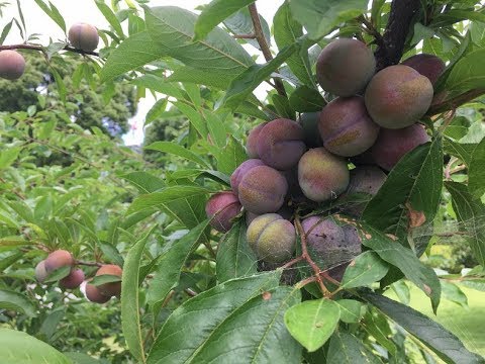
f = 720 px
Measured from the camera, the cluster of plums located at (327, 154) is 18.9 in away.
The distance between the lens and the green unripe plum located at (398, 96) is 17.1 in.
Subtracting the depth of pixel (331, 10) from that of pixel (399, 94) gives 3.1 in.
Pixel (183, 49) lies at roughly 18.8 in from the camera.
